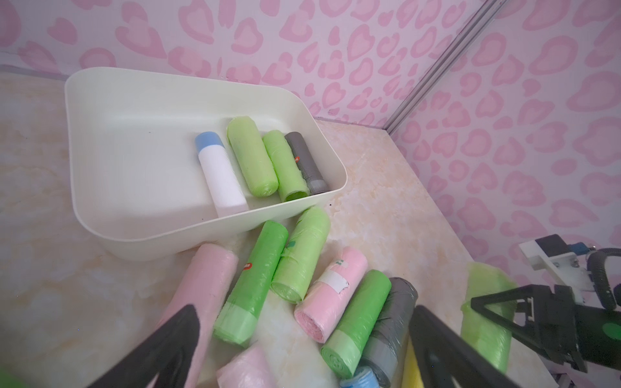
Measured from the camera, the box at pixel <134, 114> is 0.350 m away.
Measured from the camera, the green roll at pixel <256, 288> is 0.260 m away.
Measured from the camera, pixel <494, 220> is 0.572 m away.
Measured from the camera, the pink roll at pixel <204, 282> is 0.238 m away.
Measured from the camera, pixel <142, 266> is 0.258 m away.
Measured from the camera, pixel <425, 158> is 0.710 m away.
